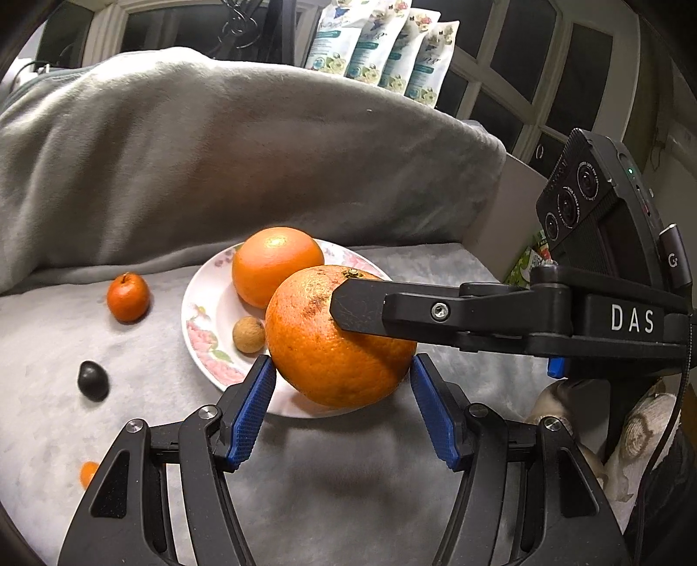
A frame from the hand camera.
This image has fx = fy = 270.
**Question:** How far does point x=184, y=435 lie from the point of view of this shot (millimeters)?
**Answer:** ~60 mm

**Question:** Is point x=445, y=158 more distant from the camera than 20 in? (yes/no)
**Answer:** No

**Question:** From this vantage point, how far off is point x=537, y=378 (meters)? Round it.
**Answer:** ~0.22 m

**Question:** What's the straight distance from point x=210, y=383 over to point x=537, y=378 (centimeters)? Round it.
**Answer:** ~31 cm

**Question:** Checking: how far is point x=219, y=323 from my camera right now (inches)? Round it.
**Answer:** ~7 in

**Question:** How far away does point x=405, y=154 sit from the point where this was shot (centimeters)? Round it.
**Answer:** ~27 cm

